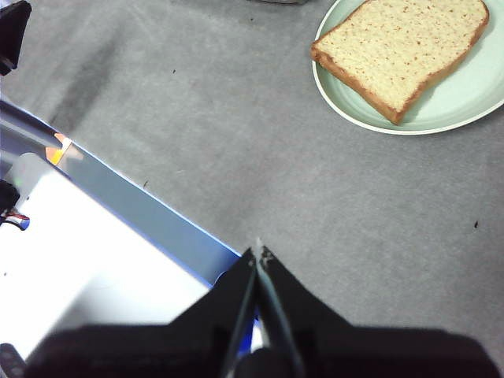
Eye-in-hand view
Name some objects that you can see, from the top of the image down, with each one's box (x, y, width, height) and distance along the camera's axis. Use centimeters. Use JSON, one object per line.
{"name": "bread slice", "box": [311, 0, 178, 124], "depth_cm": 33.7}
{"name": "light green plate", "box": [313, 0, 191, 135], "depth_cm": 32.3}

